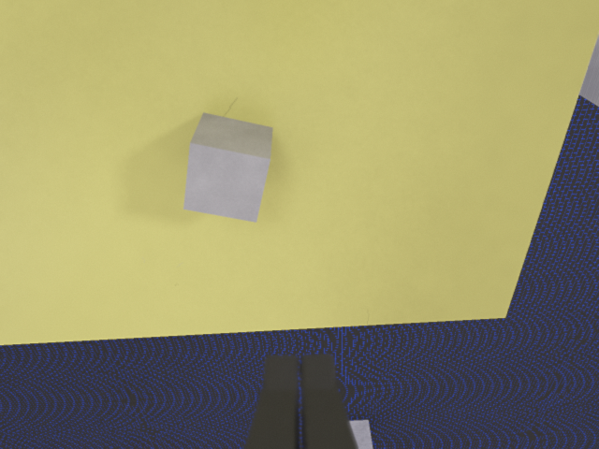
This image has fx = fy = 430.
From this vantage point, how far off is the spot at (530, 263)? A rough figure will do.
131 cm

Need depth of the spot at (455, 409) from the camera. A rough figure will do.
178 cm

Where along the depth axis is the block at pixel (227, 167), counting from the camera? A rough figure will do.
21 cm

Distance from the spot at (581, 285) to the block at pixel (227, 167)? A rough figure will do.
152 cm

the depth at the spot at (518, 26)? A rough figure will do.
21 cm

